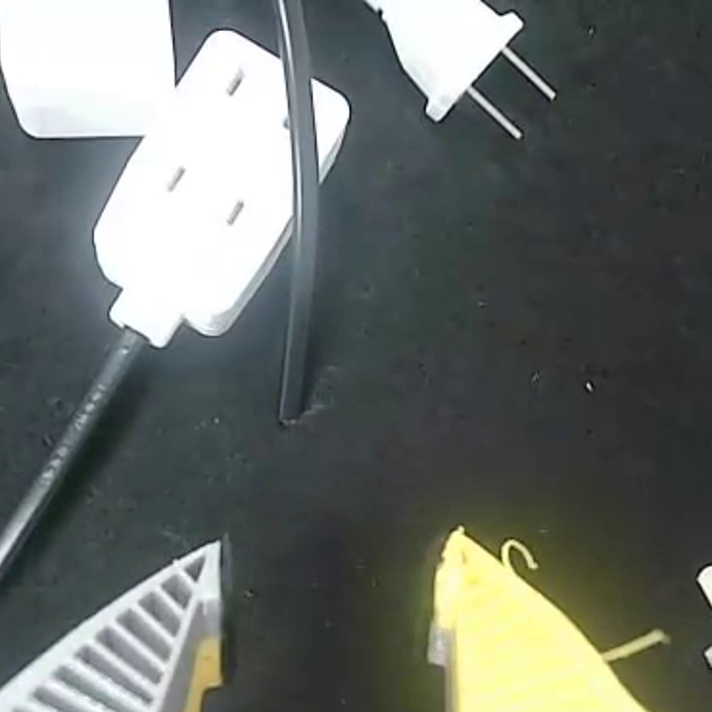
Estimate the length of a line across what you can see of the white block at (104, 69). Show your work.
Actual size ~ 2.9 cm
Opposite edges: (2, 69), (173, 69)
Apparent size = 173 - 2 = 171 px
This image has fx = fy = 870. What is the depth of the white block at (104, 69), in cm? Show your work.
Distance = focal length * actual size / apparent size = 870 * 2.9 / 171 = 14.8 cm
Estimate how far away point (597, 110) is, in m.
0.189
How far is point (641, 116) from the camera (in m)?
0.190
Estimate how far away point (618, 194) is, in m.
0.186
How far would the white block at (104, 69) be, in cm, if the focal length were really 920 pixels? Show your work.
Distance = focal length * actual size / apparent size = 920 * 2.9 / 171 = 15.6 cm
